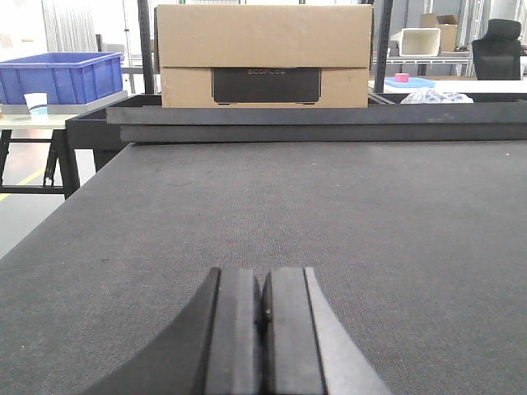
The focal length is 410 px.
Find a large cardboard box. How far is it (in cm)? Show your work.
Pixel: (264, 55)
Endpoints: (160, 56), (370, 56)
Span in the image = 370 − 160 = 210 px
Physical span ≈ 45.9 cm
Distance = focal length × physical span ÷ span in the image = 410 × 45.9 ÷ 210 = 89.6 cm
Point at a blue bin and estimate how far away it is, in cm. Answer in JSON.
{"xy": [58, 75], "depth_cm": 140.6}
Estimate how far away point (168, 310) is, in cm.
36.5
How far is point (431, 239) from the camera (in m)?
0.485
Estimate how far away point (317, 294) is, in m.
0.099
